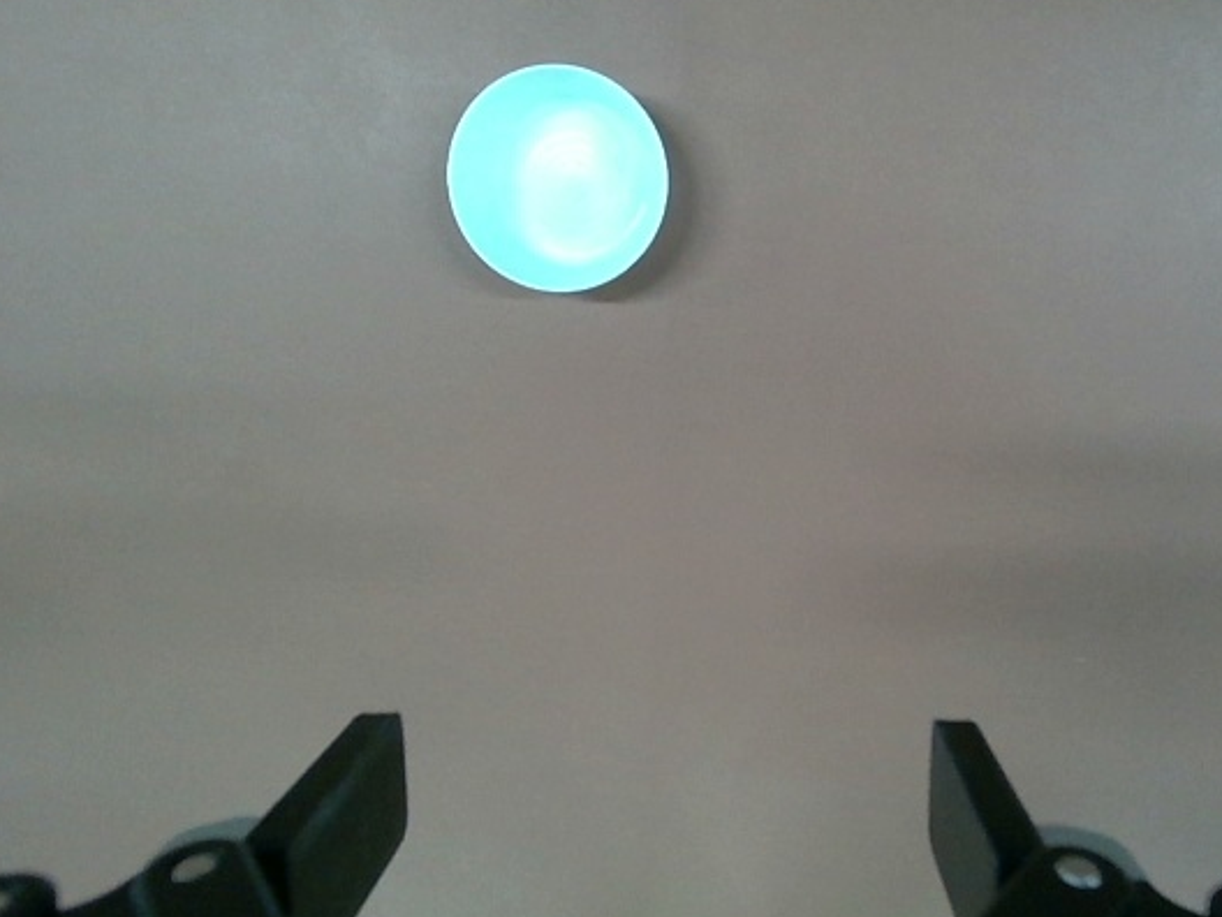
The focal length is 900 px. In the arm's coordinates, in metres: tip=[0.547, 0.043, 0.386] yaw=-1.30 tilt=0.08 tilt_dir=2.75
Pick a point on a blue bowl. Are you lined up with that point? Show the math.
Blue bowl: pixel (556, 165)
Where the gripper would land: (740, 401)
Offset right in the image ≈ -0.103 m
Offset up in the image ≈ 0.138 m
Image right, in the arm's axes = (cos(yaw), sin(yaw)) = (cos(-1.30), sin(-1.30)) = (0.267, -0.964)
Image up, in the arm's axes = (-sin(yaw), cos(yaw)) = (0.964, 0.267)
Move = offset right * image right + offset up * image up = -0.103 * (0.267, -0.964) + 0.138 * (0.964, 0.267) = (0.106, 0.136) m
Goal = tip + move = (0.547, 0.043) + (0.106, 0.136) = (0.653, 0.179) m
Length of the move = sqrt(0.106^2 + 0.136^2) = 0.172 m
Lined up (within 0.02 m)? 0.172 >= 0.02, so no
